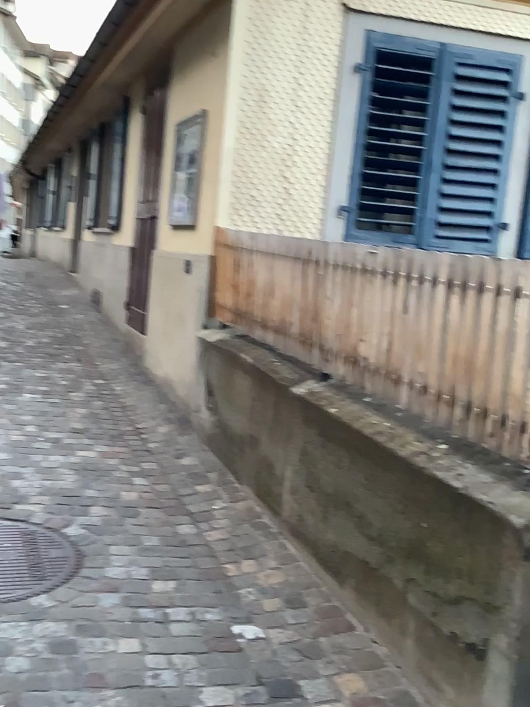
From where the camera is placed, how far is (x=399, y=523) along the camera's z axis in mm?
2689

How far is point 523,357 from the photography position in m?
2.28

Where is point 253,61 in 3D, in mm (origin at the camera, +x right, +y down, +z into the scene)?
(-68, -1763, 4904)

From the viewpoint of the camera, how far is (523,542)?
2101 mm

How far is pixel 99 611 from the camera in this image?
275 cm

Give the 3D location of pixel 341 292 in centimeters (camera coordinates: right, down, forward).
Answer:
(32, -25, 336)

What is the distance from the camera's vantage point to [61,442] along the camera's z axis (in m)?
4.51

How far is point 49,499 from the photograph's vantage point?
3.68 metres

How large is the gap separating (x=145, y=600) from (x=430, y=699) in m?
1.01

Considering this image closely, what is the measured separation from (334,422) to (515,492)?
40.1 inches

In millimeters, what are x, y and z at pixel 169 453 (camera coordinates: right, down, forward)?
(-533, 555, 4538)

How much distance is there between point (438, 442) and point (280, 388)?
1173mm

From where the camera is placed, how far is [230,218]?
4.87 meters

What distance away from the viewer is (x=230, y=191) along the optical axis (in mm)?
4850

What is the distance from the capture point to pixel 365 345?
10.4ft

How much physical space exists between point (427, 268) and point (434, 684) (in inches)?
51.1

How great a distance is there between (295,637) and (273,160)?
3048 millimetres

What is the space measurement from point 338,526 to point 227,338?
173cm
